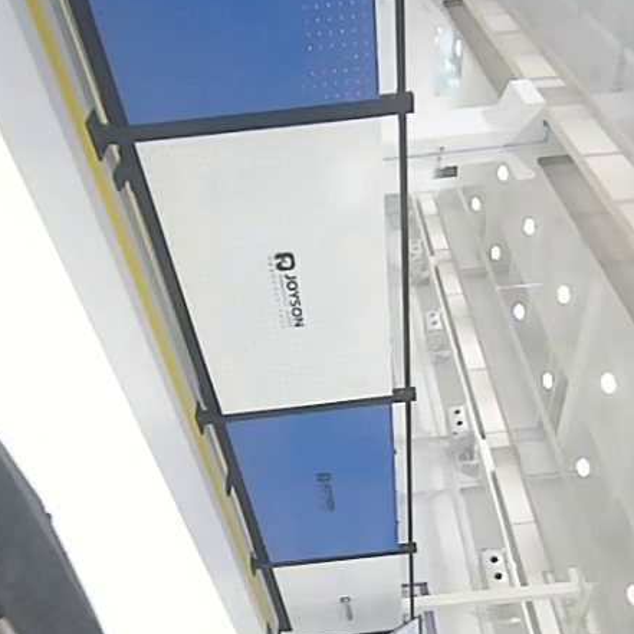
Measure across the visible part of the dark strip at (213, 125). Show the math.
Real span ≈ 82.7 cm
Endpoints: (106, 138), (413, 101)
Span in the image = √((413 − 106)² + (138 − 101)²) = 309 px
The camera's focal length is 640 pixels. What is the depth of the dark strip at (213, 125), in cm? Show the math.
Depth = focal length × real span / span in the image = 640 × 82.7 / 309 = 171.3 cm
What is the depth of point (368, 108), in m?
1.68
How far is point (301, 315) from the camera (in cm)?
202.9
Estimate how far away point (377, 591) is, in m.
2.97
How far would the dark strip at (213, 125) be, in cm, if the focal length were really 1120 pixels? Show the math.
Depth = focal length × real span / span in the image = 1120 × 82.7 / 309 = 299.8 cm
